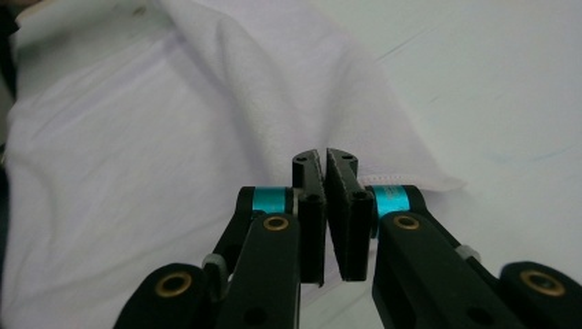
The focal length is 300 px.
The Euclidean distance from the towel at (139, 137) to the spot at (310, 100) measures 14.9 centimetres.
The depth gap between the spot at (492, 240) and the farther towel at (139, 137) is 9.6 centimetres.
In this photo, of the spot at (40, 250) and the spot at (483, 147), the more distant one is the spot at (40, 250).
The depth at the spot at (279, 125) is 20.0 centimetres.
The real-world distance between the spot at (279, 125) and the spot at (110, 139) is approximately 16.3 centimetres.
